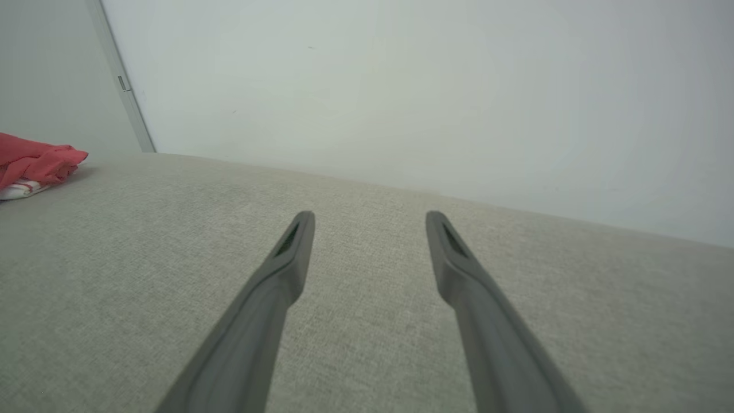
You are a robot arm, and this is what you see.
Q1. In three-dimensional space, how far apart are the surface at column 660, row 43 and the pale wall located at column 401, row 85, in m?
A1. 0.324 metres

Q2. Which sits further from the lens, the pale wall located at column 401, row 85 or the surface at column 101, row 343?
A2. The pale wall located at column 401, row 85

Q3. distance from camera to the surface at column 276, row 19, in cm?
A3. 48.4 centimetres

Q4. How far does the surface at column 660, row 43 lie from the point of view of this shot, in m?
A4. 0.309 metres

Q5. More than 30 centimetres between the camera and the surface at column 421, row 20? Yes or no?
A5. Yes

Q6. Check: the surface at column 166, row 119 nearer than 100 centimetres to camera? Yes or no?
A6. Yes

